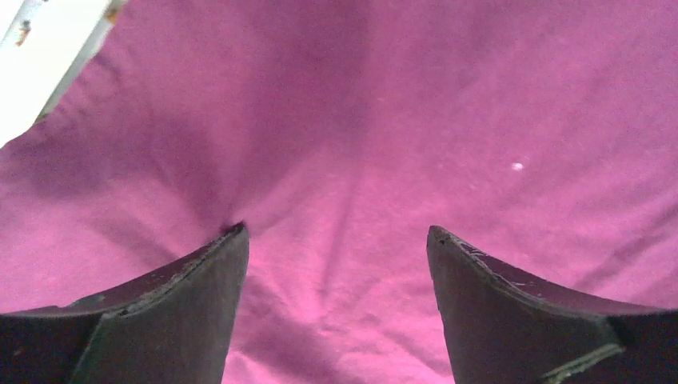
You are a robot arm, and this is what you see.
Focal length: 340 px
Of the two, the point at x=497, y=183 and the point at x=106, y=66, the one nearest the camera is the point at x=106, y=66.
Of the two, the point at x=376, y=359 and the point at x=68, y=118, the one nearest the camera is the point at x=68, y=118.
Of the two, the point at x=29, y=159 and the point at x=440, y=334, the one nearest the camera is the point at x=29, y=159.
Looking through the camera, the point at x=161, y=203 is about 159 millimeters away.
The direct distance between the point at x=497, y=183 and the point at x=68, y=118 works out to 196 millimeters.
